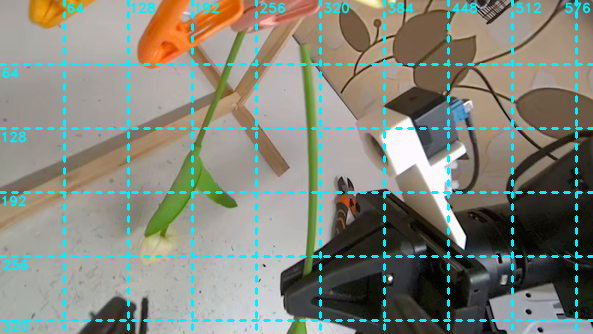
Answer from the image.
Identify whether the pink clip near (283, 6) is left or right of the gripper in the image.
right
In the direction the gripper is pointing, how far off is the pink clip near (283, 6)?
114 millimetres
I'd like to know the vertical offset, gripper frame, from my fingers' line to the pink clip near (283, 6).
58 millimetres up
